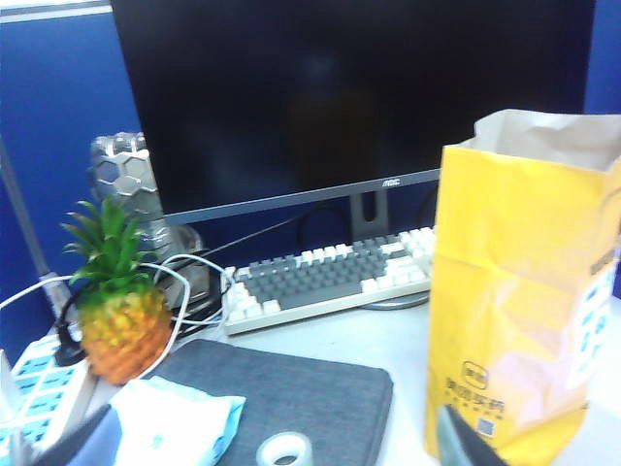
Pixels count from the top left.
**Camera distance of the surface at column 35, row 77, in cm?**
61.1 cm

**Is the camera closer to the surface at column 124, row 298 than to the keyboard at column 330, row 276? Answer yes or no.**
Yes

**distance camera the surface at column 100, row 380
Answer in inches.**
21.6 in

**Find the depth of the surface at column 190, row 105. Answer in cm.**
52.6 cm

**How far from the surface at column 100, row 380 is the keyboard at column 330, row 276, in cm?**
32.9 cm

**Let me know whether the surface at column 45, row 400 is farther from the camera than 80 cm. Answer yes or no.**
No

